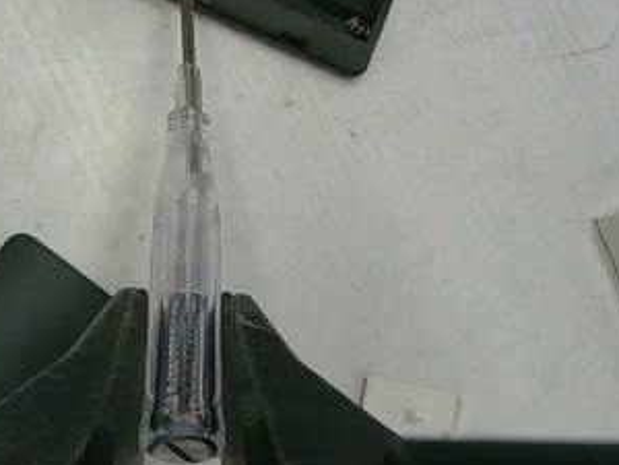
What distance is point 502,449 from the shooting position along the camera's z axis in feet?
0.120

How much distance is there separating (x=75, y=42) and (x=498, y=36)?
0.124 m

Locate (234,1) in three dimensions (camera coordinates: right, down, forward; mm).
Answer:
(-20, -61, 213)

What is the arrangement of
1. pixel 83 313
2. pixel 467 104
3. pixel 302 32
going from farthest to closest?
pixel 467 104, pixel 302 32, pixel 83 313

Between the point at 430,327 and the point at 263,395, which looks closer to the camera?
the point at 263,395

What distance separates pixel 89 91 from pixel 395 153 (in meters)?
0.086

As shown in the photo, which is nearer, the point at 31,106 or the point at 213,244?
the point at 213,244

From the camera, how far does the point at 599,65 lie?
25.7cm

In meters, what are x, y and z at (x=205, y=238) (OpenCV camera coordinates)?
(-0.019, 0.001, 0.144)

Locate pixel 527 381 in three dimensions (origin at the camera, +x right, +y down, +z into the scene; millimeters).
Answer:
(60, 41, 238)

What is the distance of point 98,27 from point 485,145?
11.5 cm

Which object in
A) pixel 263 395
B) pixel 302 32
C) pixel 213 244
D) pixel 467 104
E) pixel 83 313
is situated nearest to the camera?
pixel 263 395

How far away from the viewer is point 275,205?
0.220 metres

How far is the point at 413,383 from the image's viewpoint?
22.7cm

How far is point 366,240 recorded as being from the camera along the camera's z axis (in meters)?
0.228

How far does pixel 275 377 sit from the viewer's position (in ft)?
0.333

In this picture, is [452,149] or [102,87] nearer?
[102,87]

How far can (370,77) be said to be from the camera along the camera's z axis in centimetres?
23.3

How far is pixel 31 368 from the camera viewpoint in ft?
0.624

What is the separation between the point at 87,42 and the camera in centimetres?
20.9

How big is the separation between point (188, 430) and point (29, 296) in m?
0.093

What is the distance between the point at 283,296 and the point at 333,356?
21 millimetres

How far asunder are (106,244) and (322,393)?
0.121 m
